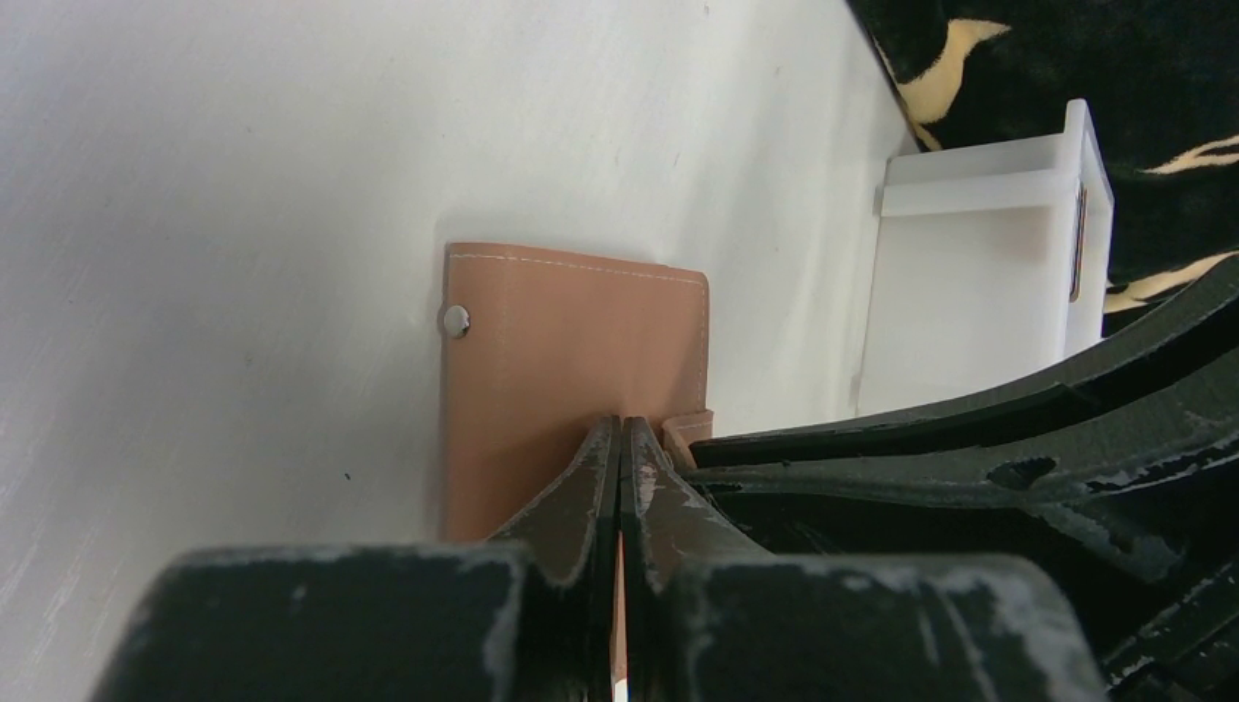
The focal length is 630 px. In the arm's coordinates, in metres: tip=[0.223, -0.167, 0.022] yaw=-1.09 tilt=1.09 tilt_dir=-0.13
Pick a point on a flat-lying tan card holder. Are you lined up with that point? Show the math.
Flat-lying tan card holder: at (582, 347)
Spot straight below the gripper: (621, 431)
Error right in the image ~ -0.009 m
Error up in the image ~ 0.020 m
Image right, in the arm's axes = (cos(yaw), sin(yaw)) = (cos(-1.09), sin(-1.09)) = (0.462, -0.887)
Image up, in the arm's axes = (-sin(yaw), cos(yaw)) = (0.887, 0.462)
Move = error right * image right + error up * image up = -0.009 * (0.462, -0.887) + 0.020 * (0.887, 0.462) = (0.014, 0.017) m
New position = tip + move = (0.223, -0.167) + (0.014, 0.017) = (0.237, -0.150) m
Length of the move = sqrt(0.014**2 + 0.017**2) = 0.022 m
Lined up (within 0.02 m)? 0.022 >= 0.02, so no
